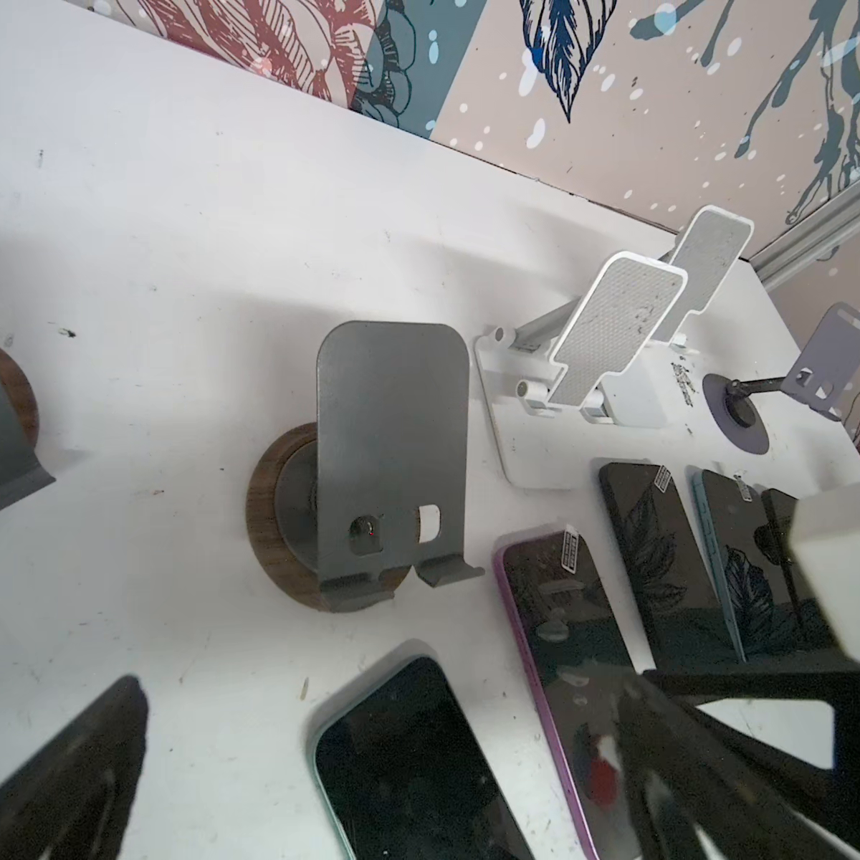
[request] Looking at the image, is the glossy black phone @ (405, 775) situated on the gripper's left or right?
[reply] right
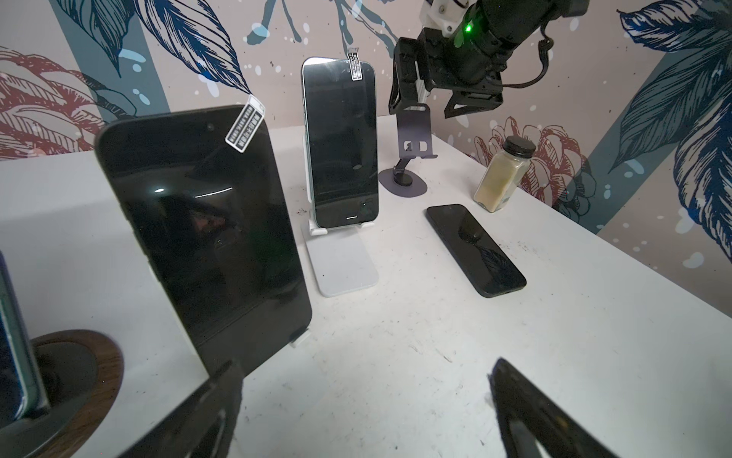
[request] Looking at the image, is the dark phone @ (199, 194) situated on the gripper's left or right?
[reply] left
